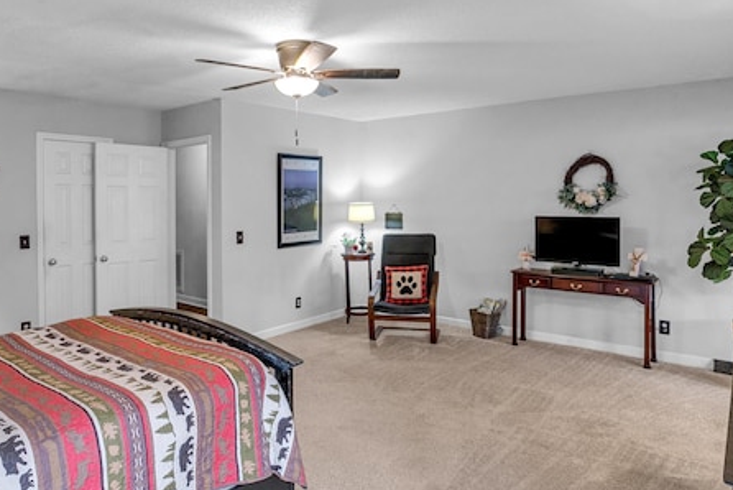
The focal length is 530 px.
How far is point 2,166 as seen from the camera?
419 centimetres

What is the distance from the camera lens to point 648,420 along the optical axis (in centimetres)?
361

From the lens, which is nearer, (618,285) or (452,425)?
(452,425)

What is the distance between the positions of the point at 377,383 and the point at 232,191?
7.22 ft

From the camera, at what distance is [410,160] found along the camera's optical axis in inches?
241

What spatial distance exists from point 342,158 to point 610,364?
3.38 metres

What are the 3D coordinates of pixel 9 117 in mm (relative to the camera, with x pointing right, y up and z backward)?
(-3039, 1079, -4211)

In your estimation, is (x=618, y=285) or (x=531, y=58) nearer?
(x=531, y=58)

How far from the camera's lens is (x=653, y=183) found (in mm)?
4793

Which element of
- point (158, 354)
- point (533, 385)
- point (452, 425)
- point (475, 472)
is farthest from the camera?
point (533, 385)

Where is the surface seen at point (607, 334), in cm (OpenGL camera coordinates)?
(215, -79, -511)

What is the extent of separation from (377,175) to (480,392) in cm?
313

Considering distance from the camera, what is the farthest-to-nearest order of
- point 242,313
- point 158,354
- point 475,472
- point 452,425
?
point 242,313
point 452,425
point 475,472
point 158,354

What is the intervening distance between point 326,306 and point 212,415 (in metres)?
4.16

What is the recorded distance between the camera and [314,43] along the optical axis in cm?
303

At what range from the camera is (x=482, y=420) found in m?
3.51

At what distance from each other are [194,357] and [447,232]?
4.09 metres

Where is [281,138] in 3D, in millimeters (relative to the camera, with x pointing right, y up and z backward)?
(-885, 1100, -5402)

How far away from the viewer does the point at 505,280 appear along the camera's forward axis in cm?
561

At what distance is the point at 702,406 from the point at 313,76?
3.36m

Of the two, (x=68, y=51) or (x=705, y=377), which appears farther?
(x=705, y=377)

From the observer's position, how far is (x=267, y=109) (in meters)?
5.22

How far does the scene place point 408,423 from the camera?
3.42 m
